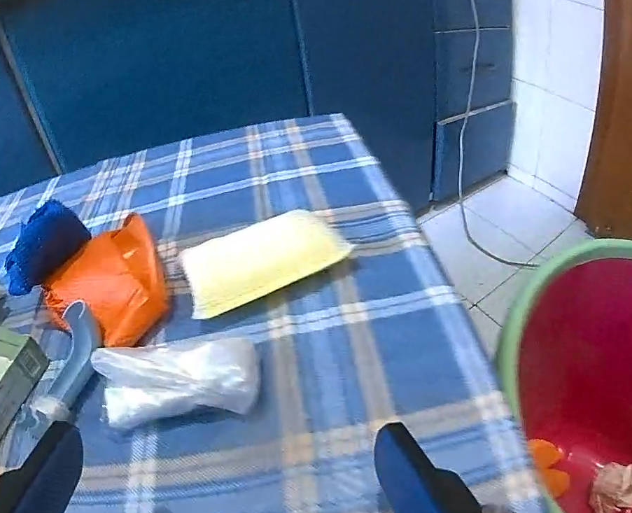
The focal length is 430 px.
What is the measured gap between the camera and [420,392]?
176 mm

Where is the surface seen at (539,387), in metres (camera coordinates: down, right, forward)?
(0.114, 0.218, 0.357)

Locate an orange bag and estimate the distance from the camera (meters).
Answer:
(117,283), 0.211 meters

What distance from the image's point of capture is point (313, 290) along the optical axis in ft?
0.76

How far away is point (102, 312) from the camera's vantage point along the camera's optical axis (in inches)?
7.98

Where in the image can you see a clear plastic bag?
(181, 381)

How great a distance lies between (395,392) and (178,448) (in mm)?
97

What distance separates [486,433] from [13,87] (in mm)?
664

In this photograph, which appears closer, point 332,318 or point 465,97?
point 332,318

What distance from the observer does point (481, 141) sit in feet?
3.91

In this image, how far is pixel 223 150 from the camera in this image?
0.38 meters

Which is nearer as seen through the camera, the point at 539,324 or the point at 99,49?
the point at 539,324

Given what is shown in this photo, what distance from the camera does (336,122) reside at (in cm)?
40.7

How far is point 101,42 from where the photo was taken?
1.703 ft

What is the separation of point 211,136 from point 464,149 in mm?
933

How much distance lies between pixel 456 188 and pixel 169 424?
1.19 m

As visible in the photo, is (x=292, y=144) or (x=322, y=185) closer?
(x=322, y=185)

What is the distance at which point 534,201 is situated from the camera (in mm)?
1256

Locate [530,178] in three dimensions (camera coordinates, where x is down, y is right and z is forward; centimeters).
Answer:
(-27.6, 72.5, 130.1)
